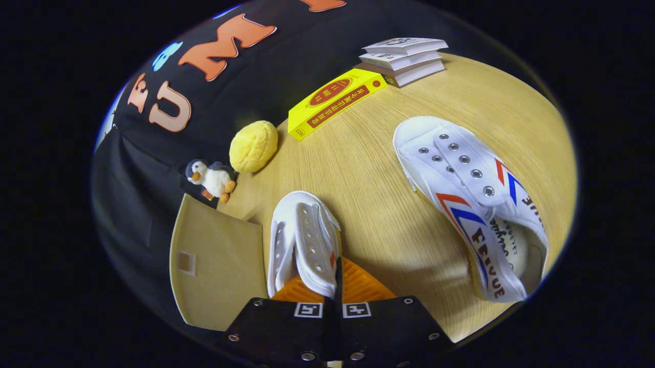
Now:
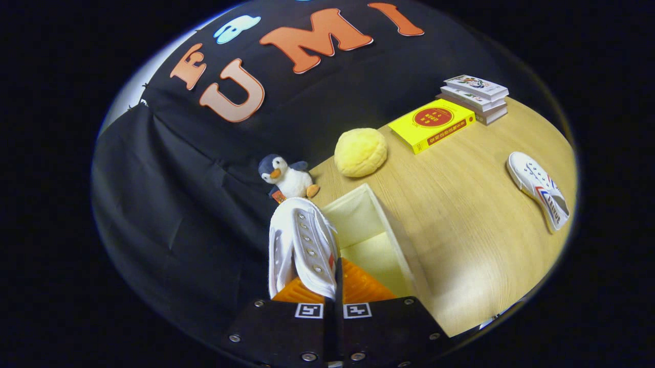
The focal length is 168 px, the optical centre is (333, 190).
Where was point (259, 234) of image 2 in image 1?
hidden
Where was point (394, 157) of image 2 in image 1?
[284, 147]
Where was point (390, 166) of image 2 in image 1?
[277, 158]
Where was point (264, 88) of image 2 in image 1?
[189, 100]
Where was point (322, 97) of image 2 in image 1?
[235, 95]
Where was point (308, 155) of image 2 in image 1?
hidden
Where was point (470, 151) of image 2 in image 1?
[356, 126]
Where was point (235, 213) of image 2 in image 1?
hidden
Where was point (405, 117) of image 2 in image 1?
[306, 99]
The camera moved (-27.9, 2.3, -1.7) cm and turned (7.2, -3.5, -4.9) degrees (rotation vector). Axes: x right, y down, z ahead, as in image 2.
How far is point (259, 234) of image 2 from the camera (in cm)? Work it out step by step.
In image 1: hidden, so can't triangulate
Estimated depth ≈ 91.2 cm
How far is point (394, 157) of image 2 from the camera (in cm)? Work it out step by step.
In image 1: (284, 147)
Lens distortion: too large to triangulate
Estimated depth ≈ 46.4 cm
